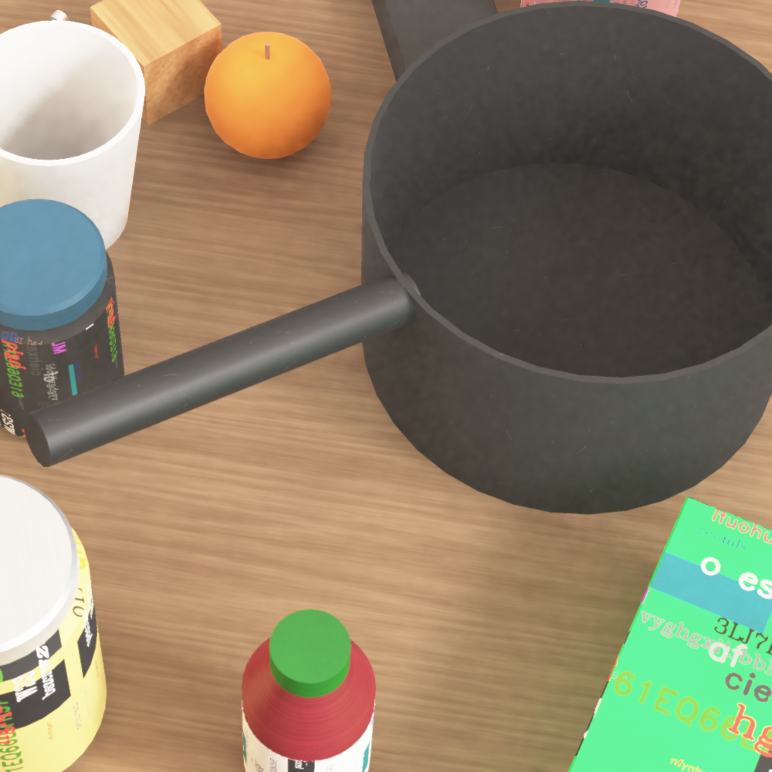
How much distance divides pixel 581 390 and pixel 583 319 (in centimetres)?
14.7

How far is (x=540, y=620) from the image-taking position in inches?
39.08

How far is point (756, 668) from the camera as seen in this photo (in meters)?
0.911

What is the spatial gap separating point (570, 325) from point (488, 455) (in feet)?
0.337

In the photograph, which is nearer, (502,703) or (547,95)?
(502,703)

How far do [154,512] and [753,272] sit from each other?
30.5 cm

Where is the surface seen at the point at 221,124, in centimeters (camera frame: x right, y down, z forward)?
(-7.7, -12.3, 108.6)

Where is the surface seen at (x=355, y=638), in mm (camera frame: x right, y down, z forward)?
(-13, 108, 985)

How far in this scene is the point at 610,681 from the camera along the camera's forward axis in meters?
0.905

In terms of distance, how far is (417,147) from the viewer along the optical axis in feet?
3.452

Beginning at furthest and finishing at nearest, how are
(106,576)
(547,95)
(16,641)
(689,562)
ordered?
(547,95) > (106,576) > (689,562) > (16,641)

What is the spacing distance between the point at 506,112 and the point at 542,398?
19.2cm

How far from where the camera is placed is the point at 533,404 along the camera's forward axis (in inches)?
37.18

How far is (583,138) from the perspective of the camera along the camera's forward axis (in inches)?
43.34

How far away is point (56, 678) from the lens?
0.873 meters

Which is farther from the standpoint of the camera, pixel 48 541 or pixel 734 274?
pixel 734 274

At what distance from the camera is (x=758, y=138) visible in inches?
40.81

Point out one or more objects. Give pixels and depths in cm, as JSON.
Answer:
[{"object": "jar", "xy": [53, 309], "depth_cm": 94.1}, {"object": "pot", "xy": [543, 254], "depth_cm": 108.8}]
